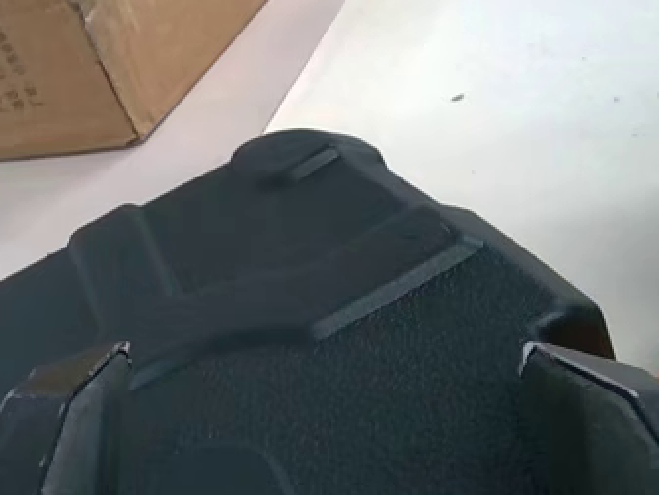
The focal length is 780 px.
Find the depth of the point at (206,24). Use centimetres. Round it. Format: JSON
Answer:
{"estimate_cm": 40}
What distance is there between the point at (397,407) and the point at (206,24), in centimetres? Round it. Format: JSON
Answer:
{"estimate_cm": 33}
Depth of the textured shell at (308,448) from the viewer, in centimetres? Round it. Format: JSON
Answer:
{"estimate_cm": 10}
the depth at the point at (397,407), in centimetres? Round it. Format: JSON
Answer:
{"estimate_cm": 11}
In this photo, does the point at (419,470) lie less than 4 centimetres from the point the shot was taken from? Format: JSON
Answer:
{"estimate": false}
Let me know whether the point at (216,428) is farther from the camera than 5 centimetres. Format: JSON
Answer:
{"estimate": true}
